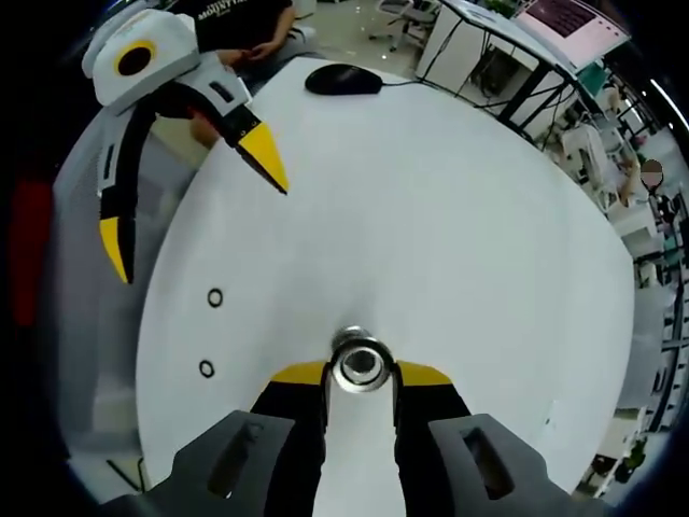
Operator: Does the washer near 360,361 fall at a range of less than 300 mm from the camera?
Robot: Yes.
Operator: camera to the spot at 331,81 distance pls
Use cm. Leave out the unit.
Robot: 24.0
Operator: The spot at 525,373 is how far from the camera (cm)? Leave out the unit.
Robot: 21.1
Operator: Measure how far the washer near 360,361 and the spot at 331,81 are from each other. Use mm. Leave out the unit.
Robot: 332
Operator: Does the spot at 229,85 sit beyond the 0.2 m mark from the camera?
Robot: No.
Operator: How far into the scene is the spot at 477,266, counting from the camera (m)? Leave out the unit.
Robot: 0.230
